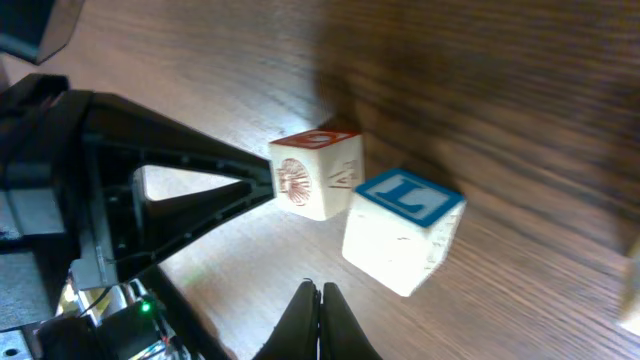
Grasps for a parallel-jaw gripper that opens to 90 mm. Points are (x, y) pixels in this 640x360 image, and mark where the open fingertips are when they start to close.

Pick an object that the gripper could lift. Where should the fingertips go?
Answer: [[424, 279], [469, 184]]

